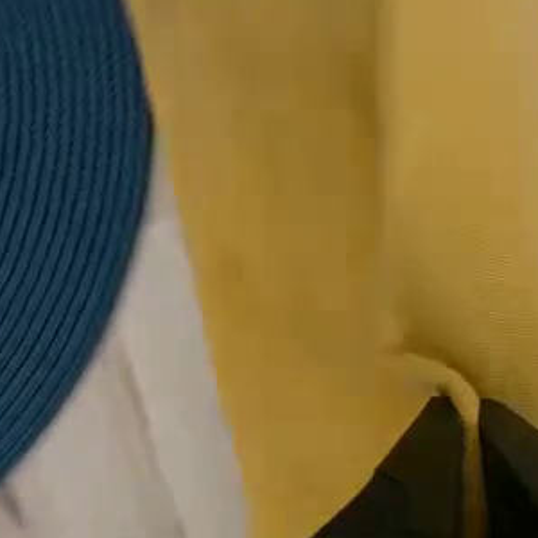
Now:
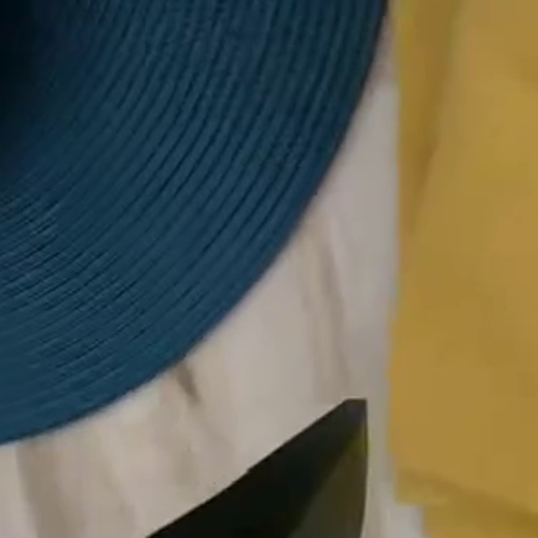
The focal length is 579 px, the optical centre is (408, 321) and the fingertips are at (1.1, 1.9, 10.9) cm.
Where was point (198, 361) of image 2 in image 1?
[20, 485]
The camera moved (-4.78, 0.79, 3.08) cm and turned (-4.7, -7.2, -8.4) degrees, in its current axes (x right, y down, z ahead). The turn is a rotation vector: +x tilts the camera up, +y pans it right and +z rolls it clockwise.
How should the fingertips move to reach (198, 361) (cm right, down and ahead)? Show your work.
Match in image 1: (20, 485)
Lens distortion: small
Corrected for the turn = (20, 485) rotated by (4.7, 7.2, 8.4) degrees = (108, 377)
Parallax in x = 108 − 198 = -90 px
Pixels from centre = 108 − 408 = -300 px
Depth = (focal length × move right − pixels from centre × move ahead) / parallax = (579 × (-4.78) − (-300) × 3.08) / (-90) = (-2767.62 − (-924)) / (-90) = -1843.62 / (-90) = 20.5 cm
Right of the camera = (x − centre x) × depth / focal length = (198 − 408) × 20.5 / 579 = -7.4 cm
Down from the camera = (y − centre y) × depth / focal length = (361 − 321) × 20.5 / 579 = 1.4 cm
Offset = (right, down, depth) − fingertips = (-7.4, 1.4, 20.5) − (1.1, 1.9, 10.9) = (-8.5, -0.5, 9.6) cm
Between the fingers? no
